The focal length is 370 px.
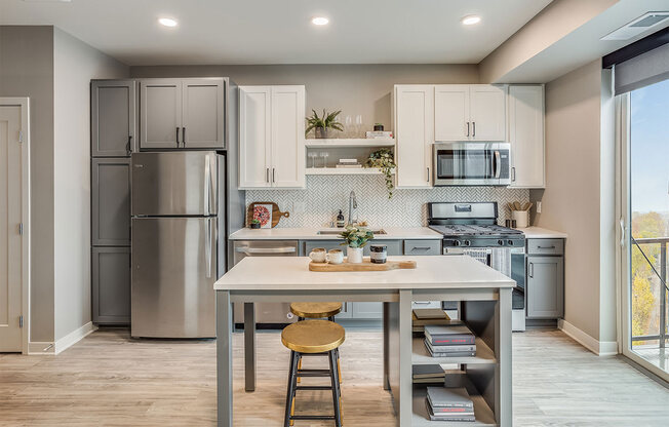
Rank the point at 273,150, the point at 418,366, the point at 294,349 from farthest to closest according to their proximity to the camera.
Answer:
the point at 273,150 → the point at 418,366 → the point at 294,349

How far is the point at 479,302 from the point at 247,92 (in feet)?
9.79

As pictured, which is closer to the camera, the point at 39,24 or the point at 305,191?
the point at 39,24

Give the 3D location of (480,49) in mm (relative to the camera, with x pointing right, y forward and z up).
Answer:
(1474, 3760, 1649)

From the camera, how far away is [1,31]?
3104mm

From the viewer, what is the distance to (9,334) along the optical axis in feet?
10.3

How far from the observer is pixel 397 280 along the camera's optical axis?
1.93 m

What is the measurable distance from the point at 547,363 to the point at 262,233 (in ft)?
8.89

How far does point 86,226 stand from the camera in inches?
139

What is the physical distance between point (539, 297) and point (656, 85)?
78.2 inches

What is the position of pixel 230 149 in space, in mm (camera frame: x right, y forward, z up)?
(-1022, 3660, 629)

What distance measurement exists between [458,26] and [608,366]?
3.00 meters

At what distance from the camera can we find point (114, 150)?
11.8ft

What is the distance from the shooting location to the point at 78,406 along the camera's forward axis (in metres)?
2.37

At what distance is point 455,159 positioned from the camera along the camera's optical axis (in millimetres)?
3820

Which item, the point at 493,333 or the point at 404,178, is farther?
the point at 404,178

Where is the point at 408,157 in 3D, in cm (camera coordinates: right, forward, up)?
(78, 391, 59)

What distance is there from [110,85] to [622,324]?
501 centimetres

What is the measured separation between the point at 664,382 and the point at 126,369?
3.93 metres

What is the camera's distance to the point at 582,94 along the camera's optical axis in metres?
3.32

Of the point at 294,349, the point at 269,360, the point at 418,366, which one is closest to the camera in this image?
the point at 294,349

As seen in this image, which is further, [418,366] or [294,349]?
[418,366]

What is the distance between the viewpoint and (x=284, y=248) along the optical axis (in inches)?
141
